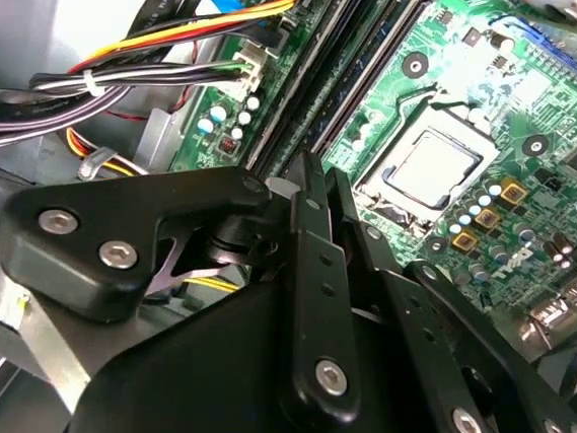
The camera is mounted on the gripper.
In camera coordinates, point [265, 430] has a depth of 5.8 centimeters.
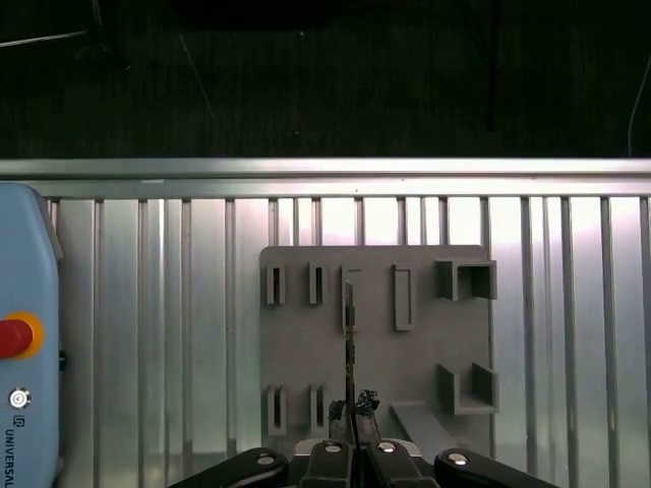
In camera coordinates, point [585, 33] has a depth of 121.7 centimeters.
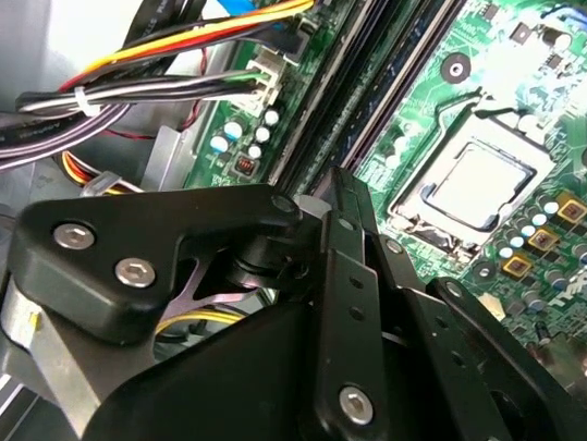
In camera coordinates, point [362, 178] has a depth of 20.2 centimeters.
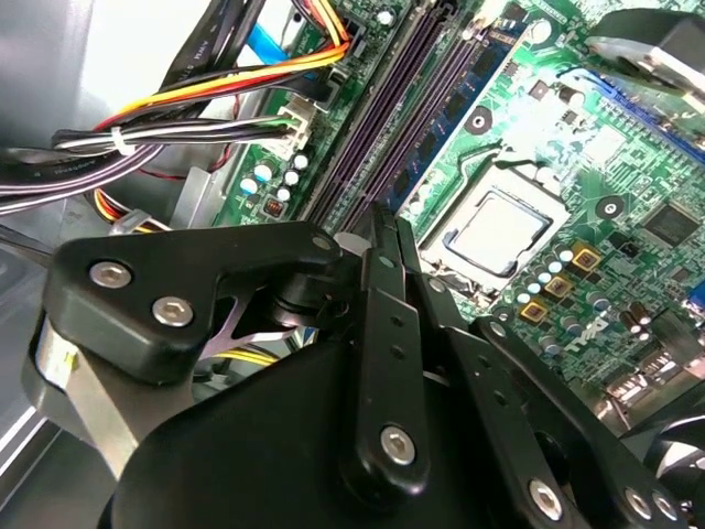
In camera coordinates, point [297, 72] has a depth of 14.2 centimeters.
